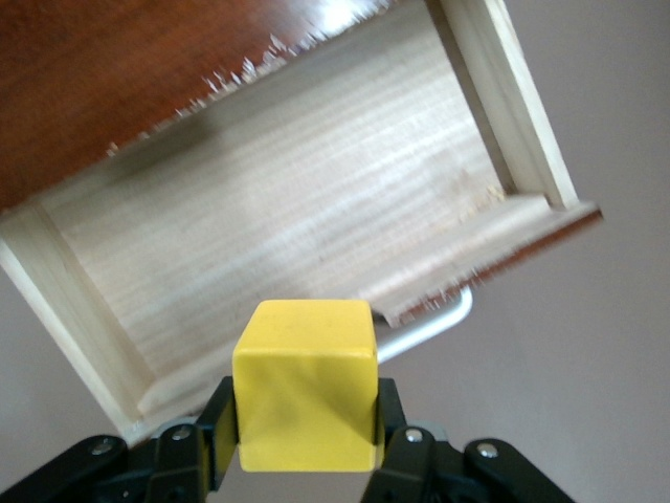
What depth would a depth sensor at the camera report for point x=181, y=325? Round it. 0.29 m
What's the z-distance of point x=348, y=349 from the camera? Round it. 0.14 m
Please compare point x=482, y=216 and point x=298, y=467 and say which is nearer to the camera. point x=298, y=467
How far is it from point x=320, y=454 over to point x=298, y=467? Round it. 0.01 m
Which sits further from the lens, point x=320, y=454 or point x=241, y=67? point x=241, y=67
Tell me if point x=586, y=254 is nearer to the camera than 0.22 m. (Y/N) N
